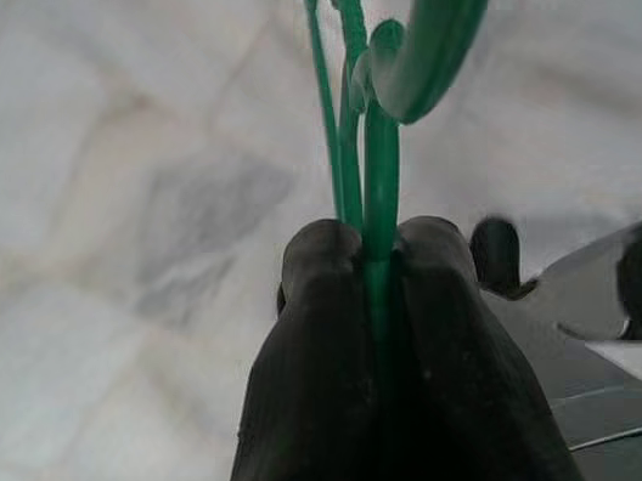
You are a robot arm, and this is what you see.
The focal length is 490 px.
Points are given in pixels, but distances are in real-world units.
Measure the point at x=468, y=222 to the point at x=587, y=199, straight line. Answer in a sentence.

It's about 18.0 centimeters.

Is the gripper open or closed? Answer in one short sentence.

The gripper is closed on the green object.

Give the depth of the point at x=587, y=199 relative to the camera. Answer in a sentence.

The depth is 67.9 centimeters.

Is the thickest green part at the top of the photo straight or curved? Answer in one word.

Curved

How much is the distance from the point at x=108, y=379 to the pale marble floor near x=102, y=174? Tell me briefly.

25.8 centimeters or so.

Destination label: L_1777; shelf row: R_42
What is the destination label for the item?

The label is L_1777

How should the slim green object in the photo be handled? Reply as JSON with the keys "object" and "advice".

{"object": "slim green object", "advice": "Hold it firmly but gently, and move it slowly so its thin parts don't bend or snag."}

